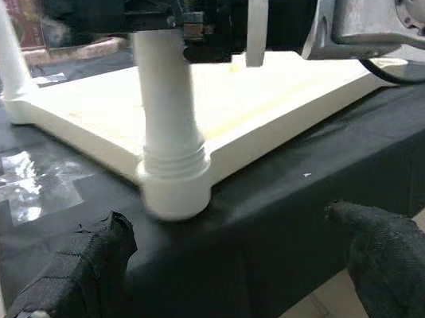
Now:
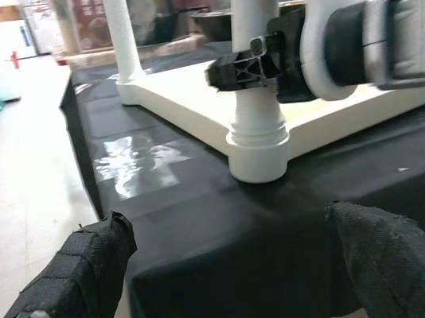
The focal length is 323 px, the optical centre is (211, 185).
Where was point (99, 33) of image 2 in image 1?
hidden
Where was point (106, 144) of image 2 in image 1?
[4, 159]
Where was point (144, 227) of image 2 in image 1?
[38, 256]
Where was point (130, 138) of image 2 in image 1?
[33, 152]
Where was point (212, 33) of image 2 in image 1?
hidden
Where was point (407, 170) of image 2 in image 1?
[312, 176]
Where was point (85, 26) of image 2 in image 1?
out of view
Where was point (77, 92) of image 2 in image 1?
out of view
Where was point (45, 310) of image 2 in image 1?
on the gripper
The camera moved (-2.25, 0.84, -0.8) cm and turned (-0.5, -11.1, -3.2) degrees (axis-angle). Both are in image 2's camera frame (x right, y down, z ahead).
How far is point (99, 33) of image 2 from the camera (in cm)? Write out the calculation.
In image 1: hidden, so can't triangulate
Depth by eye ≈ 112.0 cm
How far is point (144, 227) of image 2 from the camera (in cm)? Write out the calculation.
In image 1: (38, 256)
Lens distortion: small
With the camera's turn undone = (38, 256) rotated by (0.5, 11.1, 3.2) degrees = (109, 240)
Parallax in x = 109 - 144 = -35 px
Pixels from centre = 109 - 211 = -102 px
Depth = (focal length · move right - pixels from centre · move ahead) / parallax = (323 · (-2.25) - (-102) · (-0.8)) / (-35) = (-726.75 - 81.6) / (-35) = -808.35 / (-35) = 23.1 cm
